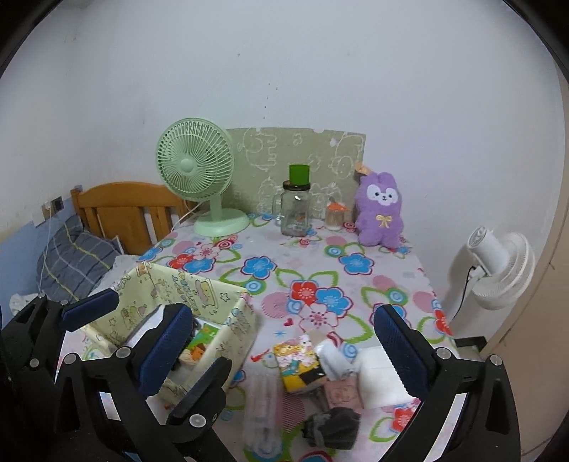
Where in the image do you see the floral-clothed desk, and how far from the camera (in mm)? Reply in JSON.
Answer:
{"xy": [320, 269], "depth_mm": 464}

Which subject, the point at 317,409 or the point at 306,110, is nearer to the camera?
the point at 317,409

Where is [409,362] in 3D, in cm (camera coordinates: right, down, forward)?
(5.1, 4.8, 6.8)

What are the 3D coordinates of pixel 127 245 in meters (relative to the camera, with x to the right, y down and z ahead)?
(-0.787, 0.011, 0.907)

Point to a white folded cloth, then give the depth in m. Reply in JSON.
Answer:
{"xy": [380, 380], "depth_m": 0.215}

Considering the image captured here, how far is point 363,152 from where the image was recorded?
1.898 feet

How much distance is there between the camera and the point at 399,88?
0.451 meters

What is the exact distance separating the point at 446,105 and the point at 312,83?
42.7 centimetres

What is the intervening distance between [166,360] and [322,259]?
1.459 feet

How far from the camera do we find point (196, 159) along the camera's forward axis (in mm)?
443

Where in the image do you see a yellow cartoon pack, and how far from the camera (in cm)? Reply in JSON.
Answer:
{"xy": [297, 362], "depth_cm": 24.7}

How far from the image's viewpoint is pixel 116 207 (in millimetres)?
810

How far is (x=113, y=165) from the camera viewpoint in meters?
0.742

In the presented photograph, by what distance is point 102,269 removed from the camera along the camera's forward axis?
0.707m

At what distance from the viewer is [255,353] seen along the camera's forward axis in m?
0.286

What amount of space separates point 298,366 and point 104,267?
3.059 ft

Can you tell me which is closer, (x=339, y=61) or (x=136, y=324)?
(x=136, y=324)

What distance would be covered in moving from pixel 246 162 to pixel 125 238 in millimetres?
744

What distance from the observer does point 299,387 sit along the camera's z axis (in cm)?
21.7

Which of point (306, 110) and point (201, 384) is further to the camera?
point (306, 110)
